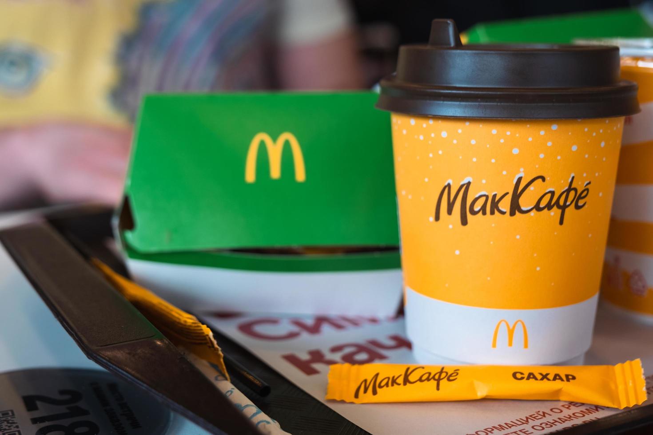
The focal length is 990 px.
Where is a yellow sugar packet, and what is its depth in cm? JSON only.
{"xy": [487, 382], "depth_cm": 32.5}
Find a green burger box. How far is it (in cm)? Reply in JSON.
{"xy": [264, 203], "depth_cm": 40.2}
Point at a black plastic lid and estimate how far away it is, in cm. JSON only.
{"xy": [506, 80], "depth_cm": 31.1}
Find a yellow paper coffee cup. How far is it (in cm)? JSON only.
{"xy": [503, 195], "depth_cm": 31.9}
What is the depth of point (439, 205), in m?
0.328
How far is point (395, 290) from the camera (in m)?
0.404
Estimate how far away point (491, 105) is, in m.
0.308
